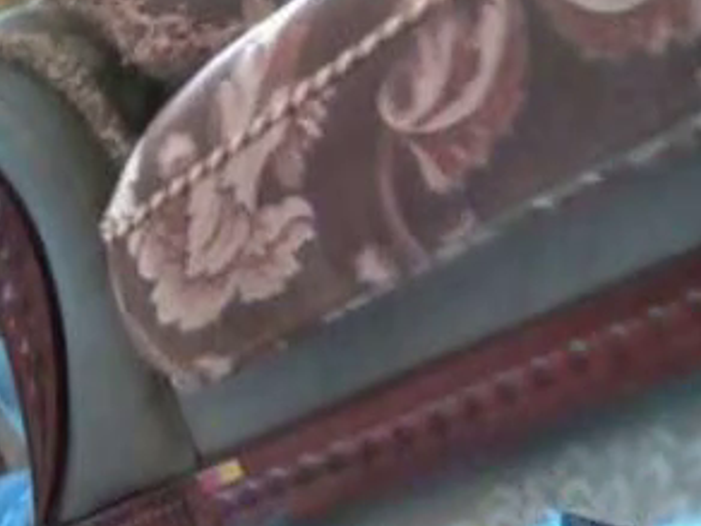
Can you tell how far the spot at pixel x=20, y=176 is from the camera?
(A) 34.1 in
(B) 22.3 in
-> (A)
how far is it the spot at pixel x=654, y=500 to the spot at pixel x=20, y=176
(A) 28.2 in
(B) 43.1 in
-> (A)
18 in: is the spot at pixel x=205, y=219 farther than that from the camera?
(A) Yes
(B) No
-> (A)
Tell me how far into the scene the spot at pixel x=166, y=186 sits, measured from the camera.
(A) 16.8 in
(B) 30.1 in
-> (B)
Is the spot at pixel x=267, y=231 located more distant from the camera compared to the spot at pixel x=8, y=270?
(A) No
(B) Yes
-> (A)
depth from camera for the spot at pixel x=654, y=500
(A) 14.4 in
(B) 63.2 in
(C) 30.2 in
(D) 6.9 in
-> (C)
